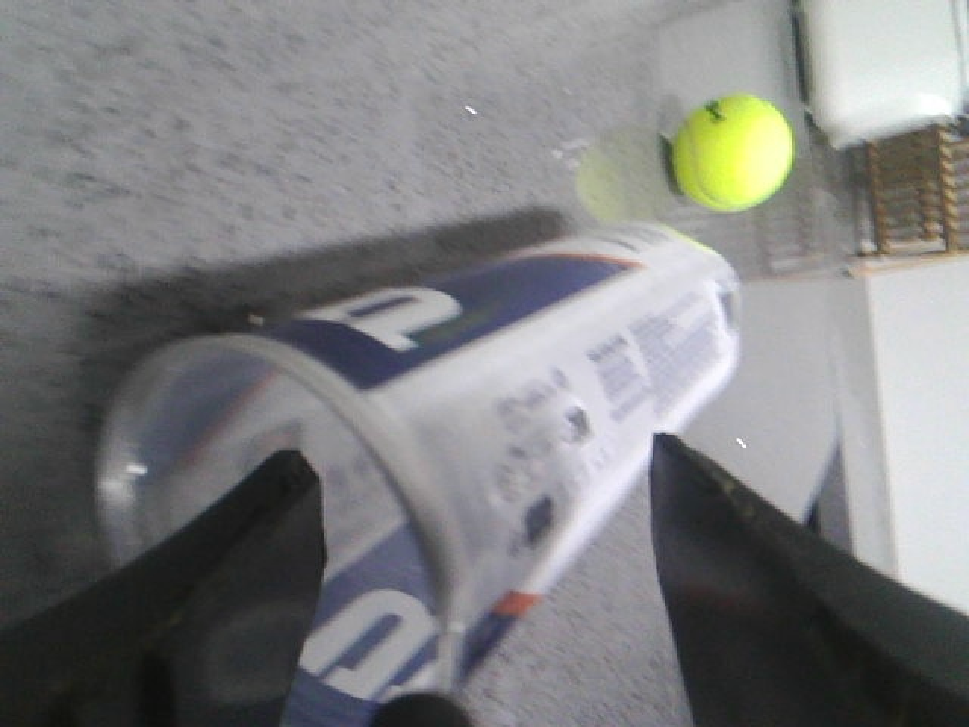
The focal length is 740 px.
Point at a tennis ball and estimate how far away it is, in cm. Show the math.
Pixel: (735, 143)
Opposite edges: (673, 153), (792, 153)
Size in pixels = 792 - 673 = 119 px
True size ~ 6.1 cm
Distance = focal length * true size / size in pixels = 740 * 6.1 / 119 = 37.9 cm
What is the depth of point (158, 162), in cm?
14.2
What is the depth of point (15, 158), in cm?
12.0
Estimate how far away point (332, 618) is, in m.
0.154
